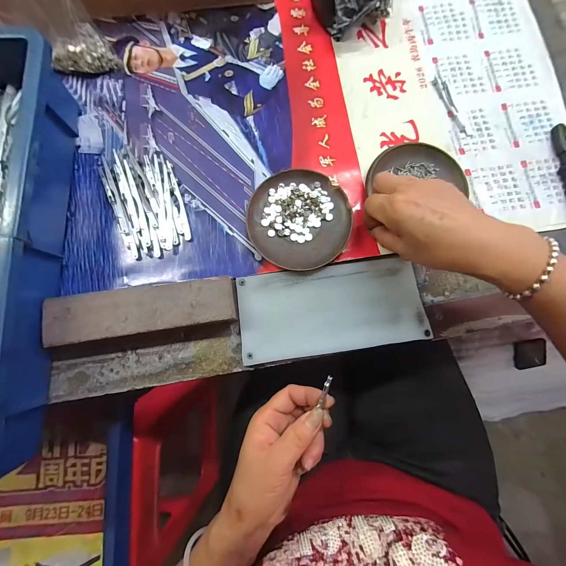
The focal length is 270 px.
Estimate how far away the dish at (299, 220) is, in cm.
31.0
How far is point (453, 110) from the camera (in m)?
0.342
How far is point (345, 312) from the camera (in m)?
0.292
